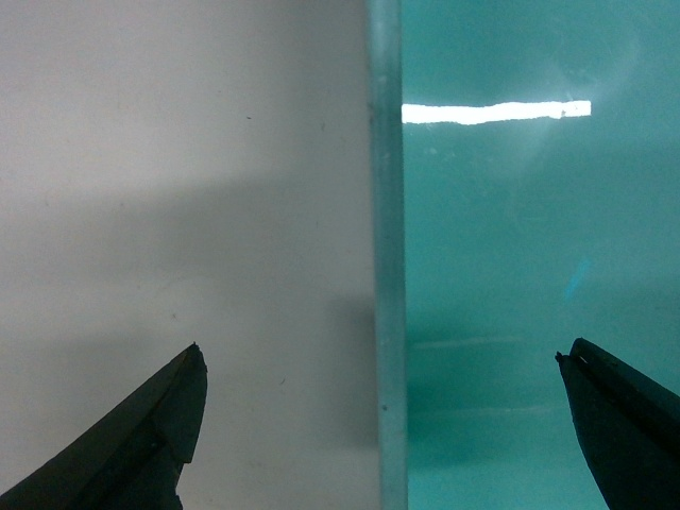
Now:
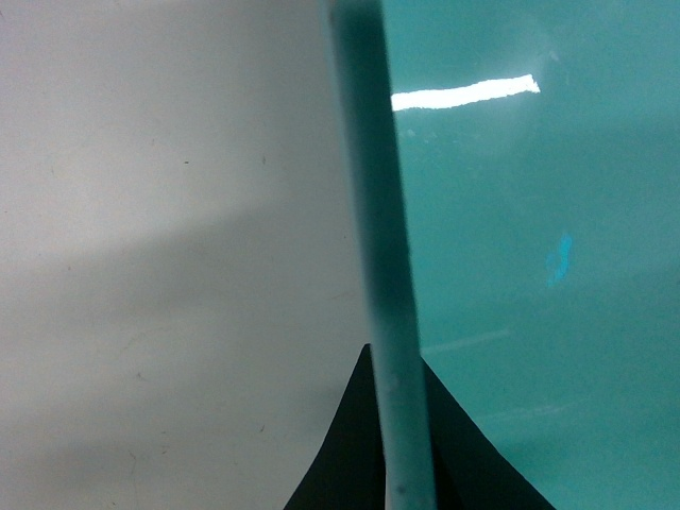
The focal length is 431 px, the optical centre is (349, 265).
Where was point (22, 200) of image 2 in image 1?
[92, 132]
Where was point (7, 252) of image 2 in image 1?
[70, 181]
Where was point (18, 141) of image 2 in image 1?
[96, 73]
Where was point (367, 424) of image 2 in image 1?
on the gripper
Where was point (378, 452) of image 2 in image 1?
on the gripper
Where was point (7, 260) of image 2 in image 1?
[69, 189]
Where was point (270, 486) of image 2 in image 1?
[288, 444]
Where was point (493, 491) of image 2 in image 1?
on the gripper
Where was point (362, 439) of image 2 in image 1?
on the gripper
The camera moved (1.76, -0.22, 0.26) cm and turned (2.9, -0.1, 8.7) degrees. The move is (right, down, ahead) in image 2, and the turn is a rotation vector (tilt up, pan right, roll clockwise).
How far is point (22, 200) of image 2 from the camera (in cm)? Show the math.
In image 1: (92, 132)
Lens distortion: small
Corrected for the turn = (92, 132) rotated by (-2.9, 0.1, -8.7) degrees = (81, 195)
Disparity in x = 81 − 22 = 59 px
Pixels from centre = 81 − 349 = -268 px
Depth = (focal length × move right − pixels from centre × move ahead) ÷ disparity = (431 × 1.76 − (-268) × 0.26) ÷ 59 = (758.56 − (-69.68)) ÷ 59 = 828.24 ÷ 59 = 14.0 cm
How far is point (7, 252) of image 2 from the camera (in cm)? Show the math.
In image 1: (70, 181)
Lens distortion: small
Corrected for the turn = (70, 181) rotated by (-2.9, 0.1, -8.7) degrees = (65, 246)
Disparity in x = 65 − 7 = 58 px
Pixels from centre = 65 − 349 = -284 px
Depth = (focal length × move right − pixels from centre × move ahead) ÷ disparity = (431 × 1.76 − (-284) × 0.26) ÷ 58 = (758.56 − (-73.84)) ÷ 58 = 832.4 ÷ 58 = 14.4 cm
